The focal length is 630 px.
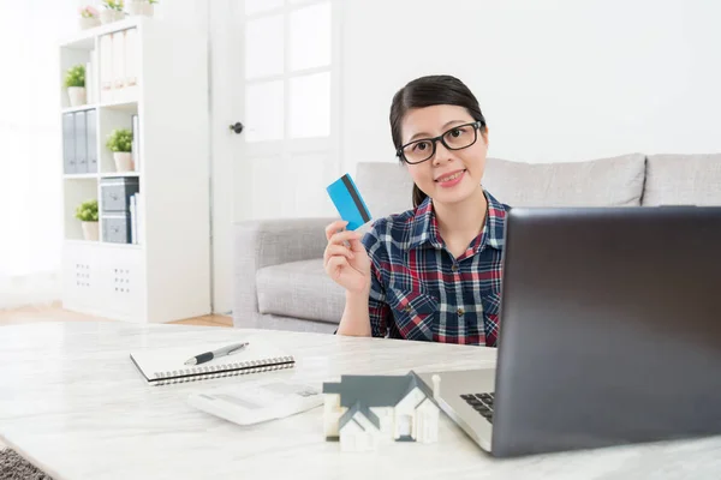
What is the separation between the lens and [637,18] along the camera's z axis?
2.11m

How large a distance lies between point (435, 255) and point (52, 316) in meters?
2.87

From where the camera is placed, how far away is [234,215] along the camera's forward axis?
3500mm

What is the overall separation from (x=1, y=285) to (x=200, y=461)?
3.51 meters

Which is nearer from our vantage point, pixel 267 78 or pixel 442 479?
pixel 442 479

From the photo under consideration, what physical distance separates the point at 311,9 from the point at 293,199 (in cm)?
96

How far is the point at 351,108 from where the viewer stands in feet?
9.66

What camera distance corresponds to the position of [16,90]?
352 cm

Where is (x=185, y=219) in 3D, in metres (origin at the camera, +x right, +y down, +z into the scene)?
(-0.93, -0.11, 3.34)

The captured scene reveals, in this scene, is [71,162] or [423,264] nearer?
[423,264]

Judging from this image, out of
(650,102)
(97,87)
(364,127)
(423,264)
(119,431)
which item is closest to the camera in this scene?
(119,431)

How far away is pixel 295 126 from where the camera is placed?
3264 millimetres

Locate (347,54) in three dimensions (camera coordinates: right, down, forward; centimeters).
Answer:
(-6, -87, 295)

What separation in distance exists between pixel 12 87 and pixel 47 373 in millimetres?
3281

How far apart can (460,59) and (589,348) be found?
88.1 inches

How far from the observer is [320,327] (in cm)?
208

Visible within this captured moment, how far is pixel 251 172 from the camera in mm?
3455

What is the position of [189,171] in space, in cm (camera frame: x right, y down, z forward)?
(-91, -37, 336)

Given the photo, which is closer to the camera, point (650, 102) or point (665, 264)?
point (665, 264)

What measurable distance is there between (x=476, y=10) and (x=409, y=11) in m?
0.33

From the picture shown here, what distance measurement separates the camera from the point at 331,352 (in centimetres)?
90

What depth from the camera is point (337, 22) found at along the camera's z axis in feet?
9.84

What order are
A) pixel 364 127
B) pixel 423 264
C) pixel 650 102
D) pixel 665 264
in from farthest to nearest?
pixel 364 127 > pixel 650 102 > pixel 423 264 > pixel 665 264
